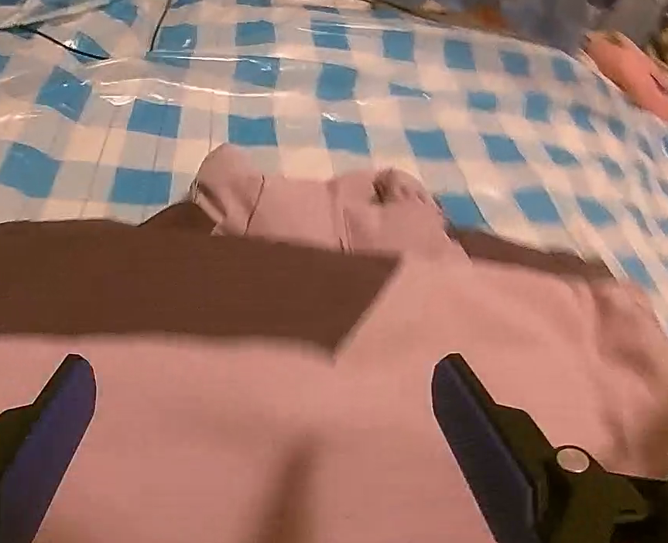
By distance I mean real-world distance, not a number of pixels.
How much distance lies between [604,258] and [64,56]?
2.285 ft

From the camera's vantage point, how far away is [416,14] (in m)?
0.947

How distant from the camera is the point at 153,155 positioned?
45.8 centimetres

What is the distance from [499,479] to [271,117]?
53.0 centimetres

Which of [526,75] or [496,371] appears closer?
[496,371]

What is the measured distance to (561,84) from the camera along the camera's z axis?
0.744 metres

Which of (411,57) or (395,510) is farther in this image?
(411,57)

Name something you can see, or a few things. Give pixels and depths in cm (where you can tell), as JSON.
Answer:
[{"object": "dark brown band", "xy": [149, 286]}, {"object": "large pink garment", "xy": [249, 503], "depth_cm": 17.5}]

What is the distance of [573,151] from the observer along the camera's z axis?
2.206 ft

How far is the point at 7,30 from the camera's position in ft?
1.367

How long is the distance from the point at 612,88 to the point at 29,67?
103.0cm

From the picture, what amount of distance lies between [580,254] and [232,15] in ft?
1.944

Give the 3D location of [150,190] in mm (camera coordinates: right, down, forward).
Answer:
(-174, -77, 426)

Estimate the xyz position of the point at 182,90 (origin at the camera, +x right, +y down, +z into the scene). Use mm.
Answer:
(-182, -221, 531)

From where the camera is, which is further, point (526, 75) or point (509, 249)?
point (526, 75)

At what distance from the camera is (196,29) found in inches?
24.11

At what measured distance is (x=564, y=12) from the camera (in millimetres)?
924

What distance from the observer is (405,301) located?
26.7 centimetres
